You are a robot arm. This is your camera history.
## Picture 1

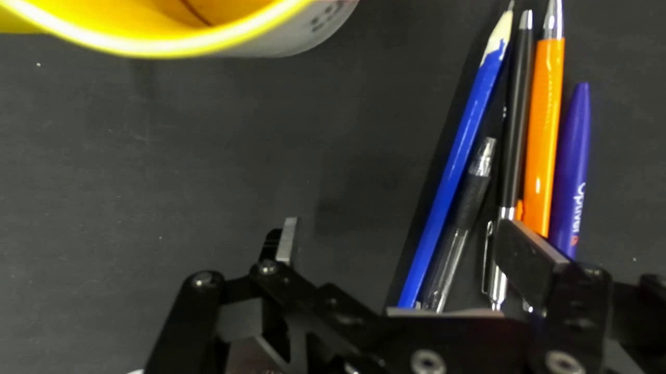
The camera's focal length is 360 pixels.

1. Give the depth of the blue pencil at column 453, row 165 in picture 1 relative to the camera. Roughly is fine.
It's about 155 mm away.
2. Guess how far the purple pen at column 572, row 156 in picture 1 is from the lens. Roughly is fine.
It's roughly 150 mm from the lens.
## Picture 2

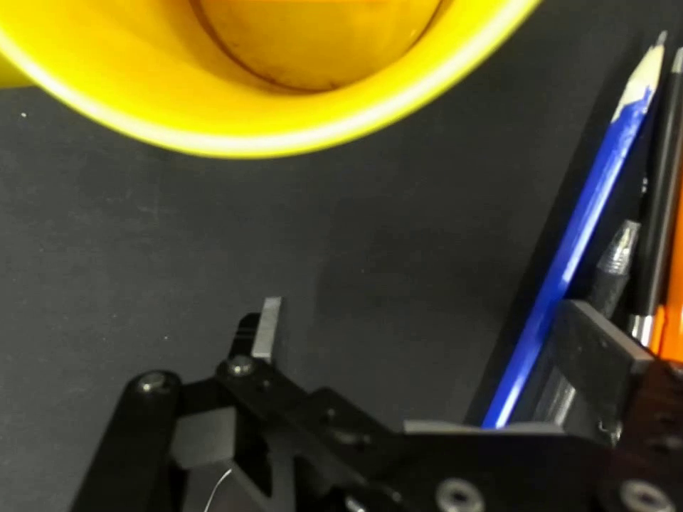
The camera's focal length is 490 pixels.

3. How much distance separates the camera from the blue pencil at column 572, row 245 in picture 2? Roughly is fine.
Maybe 155 mm.
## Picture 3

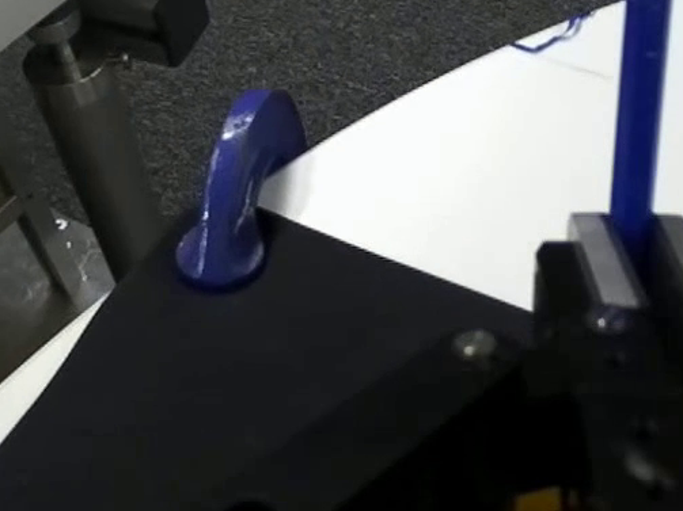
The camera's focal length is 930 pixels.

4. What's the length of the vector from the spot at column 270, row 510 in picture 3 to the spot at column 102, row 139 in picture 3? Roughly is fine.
I get 422 mm.
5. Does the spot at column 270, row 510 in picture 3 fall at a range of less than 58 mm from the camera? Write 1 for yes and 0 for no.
0
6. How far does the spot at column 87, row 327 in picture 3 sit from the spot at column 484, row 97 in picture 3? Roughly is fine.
It's about 171 mm.
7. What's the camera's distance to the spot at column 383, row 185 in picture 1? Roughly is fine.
The spot at column 383, row 185 in picture 1 sits about 164 mm away.
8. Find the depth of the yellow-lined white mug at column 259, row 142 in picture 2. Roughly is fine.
The camera is 60 mm from the yellow-lined white mug at column 259, row 142 in picture 2.
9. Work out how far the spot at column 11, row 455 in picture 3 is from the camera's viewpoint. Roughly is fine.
Approximately 290 mm.
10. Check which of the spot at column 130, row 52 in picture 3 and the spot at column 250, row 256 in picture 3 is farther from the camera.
the spot at column 130, row 52 in picture 3
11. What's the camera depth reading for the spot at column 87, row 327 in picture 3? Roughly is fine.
Maybe 312 mm.
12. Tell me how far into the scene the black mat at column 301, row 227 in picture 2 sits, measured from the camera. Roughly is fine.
The black mat at column 301, row 227 in picture 2 sits about 164 mm away.
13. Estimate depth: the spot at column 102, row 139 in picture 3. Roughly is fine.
The depth is 493 mm.
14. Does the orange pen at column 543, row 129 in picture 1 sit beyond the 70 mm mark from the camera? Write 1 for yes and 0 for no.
1
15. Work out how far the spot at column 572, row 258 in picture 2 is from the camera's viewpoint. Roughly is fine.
That's 156 mm.
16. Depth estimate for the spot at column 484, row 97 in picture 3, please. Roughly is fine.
It's roughly 366 mm from the lens.
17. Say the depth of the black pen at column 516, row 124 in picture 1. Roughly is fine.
146 mm or so.
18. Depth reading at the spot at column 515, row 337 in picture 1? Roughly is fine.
That's 82 mm.
